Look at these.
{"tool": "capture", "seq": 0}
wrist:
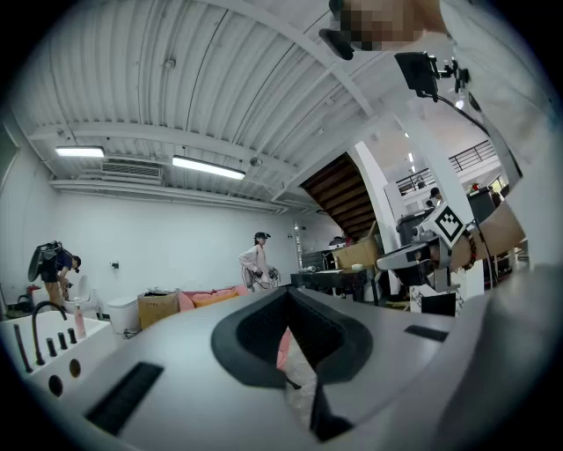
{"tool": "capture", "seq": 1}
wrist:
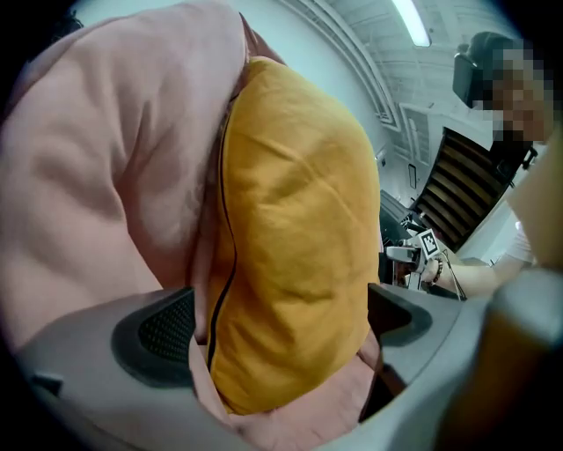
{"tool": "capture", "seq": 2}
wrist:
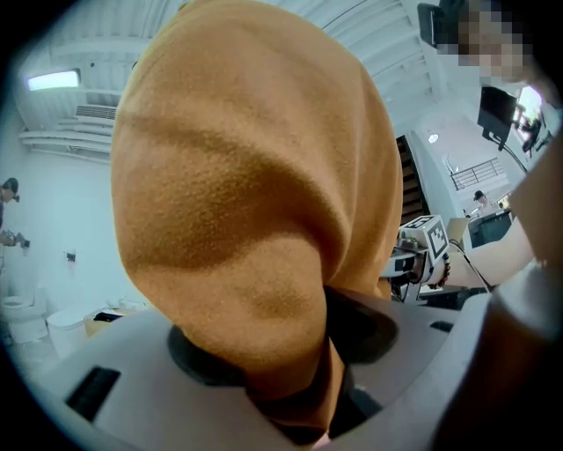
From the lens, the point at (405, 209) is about 7 feet away.
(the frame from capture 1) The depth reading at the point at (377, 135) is 7 feet.
